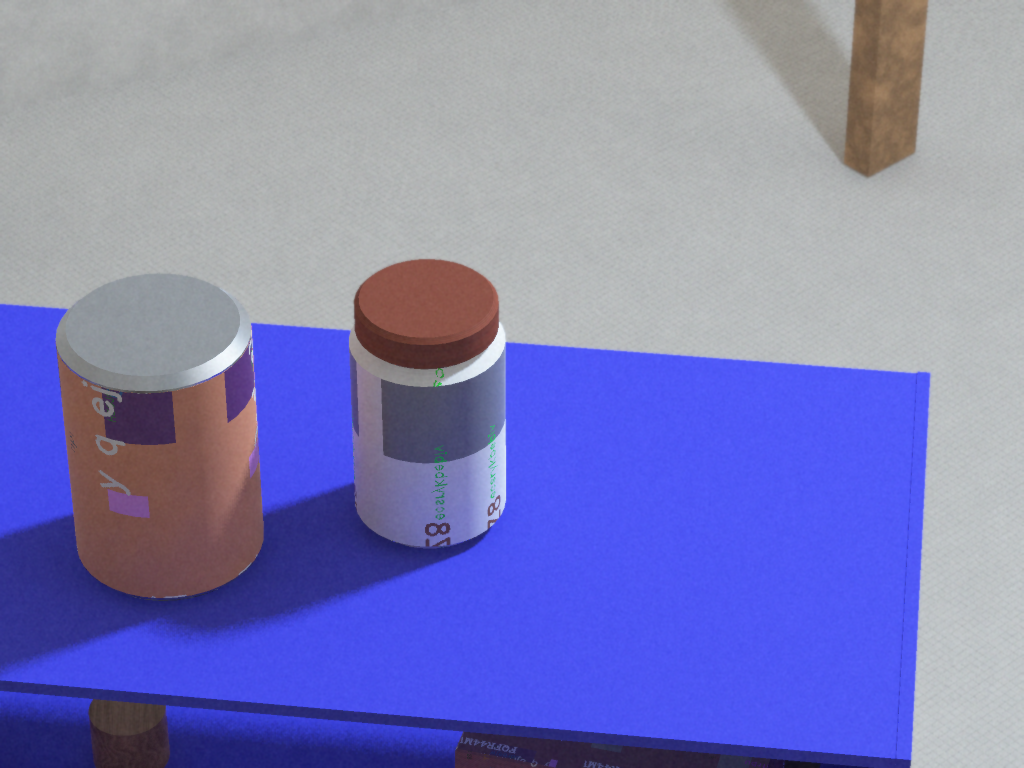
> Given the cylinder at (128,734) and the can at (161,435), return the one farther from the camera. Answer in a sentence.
The cylinder is deeper.
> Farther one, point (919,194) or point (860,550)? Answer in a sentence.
Point (919,194), it's more distant.
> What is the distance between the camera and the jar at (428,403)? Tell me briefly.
Approximately 4.2 ft.
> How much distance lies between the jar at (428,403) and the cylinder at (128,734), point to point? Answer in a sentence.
That's roughly 0.9 ft.
